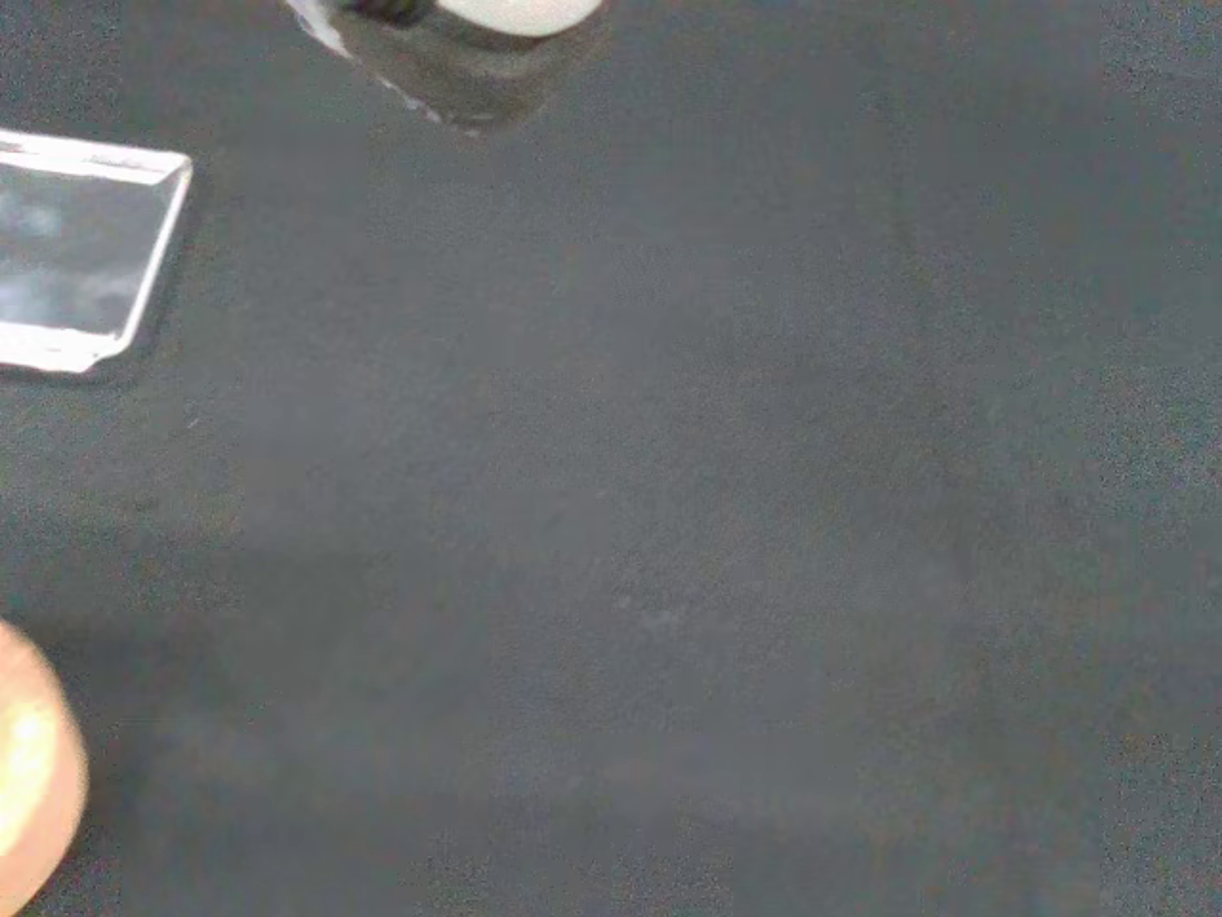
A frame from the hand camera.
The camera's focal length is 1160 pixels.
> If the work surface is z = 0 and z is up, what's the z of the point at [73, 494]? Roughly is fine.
0cm
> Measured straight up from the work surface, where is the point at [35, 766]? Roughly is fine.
3cm
